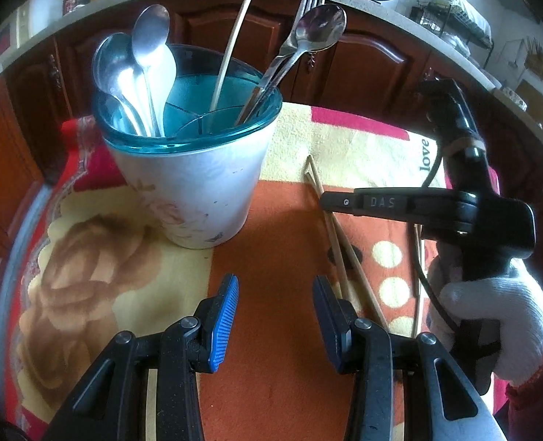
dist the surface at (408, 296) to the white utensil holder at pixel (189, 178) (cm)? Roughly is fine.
22
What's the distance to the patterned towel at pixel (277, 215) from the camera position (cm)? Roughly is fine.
22
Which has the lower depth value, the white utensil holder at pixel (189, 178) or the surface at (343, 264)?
white utensil holder at pixel (189, 178)
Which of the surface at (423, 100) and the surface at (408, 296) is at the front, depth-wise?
surface at (408, 296)
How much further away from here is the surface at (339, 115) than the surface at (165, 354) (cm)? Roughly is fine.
21
